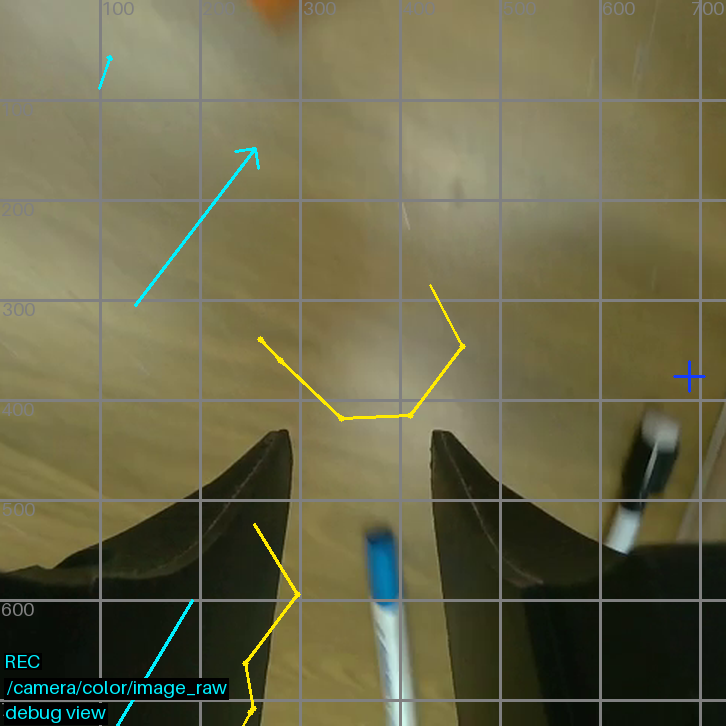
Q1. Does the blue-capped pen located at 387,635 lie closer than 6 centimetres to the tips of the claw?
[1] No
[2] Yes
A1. 1

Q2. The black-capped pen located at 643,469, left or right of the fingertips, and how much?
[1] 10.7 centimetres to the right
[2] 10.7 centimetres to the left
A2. 1

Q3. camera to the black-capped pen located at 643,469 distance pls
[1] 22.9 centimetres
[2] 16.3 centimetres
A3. 1

